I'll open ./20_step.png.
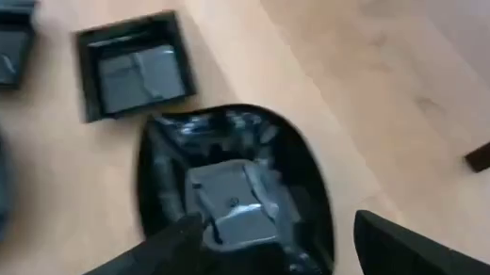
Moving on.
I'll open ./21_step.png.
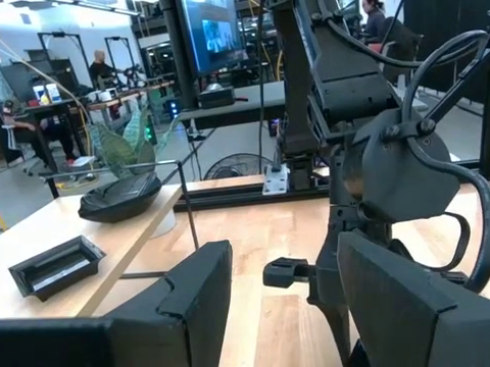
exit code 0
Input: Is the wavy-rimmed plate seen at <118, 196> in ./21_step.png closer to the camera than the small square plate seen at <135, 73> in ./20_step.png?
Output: No
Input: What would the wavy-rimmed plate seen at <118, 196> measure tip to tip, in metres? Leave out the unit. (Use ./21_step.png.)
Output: 0.090
